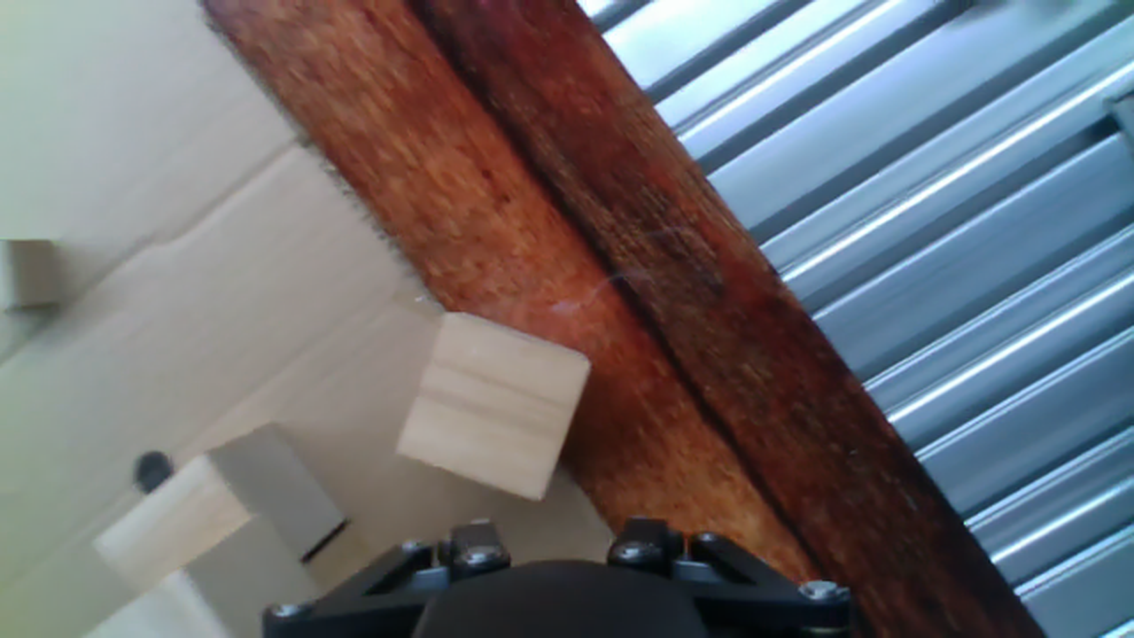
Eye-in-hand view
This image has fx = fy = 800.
> Would a person facing the camera need to reach to their left to get the small block located at <29, 259>?
No.
> If the camera wanted to lean toward the small block located at <29, 259>, which way would it lean, right or left?
Left.
